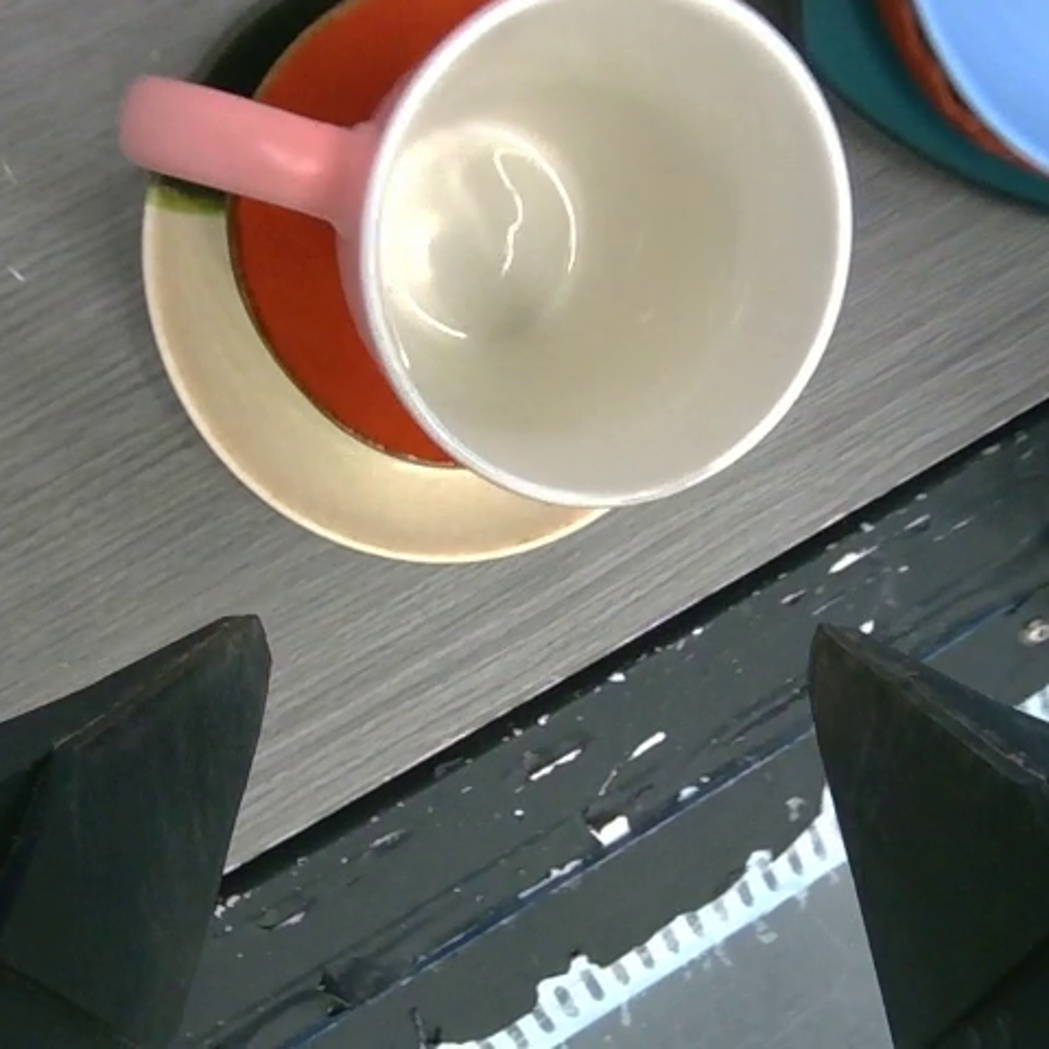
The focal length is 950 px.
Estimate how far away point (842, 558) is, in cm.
32.4
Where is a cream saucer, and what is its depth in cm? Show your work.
Pixel: (392, 508)
Edge pixels: (144, 268), (495, 557)
Span in the image = √((495 − 144)² + (557 − 268)²) = 455 px
Real span ≈ 11.4 cm
Depth = focal length × real span ÷ span in the image = 950 × 11.4 ÷ 455 = 23.8 cm
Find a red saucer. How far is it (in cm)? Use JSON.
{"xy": [361, 49], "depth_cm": 21.4}
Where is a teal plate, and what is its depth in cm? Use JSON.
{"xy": [862, 86], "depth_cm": 25.0}
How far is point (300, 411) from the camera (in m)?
0.236
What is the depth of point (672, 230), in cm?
18.2
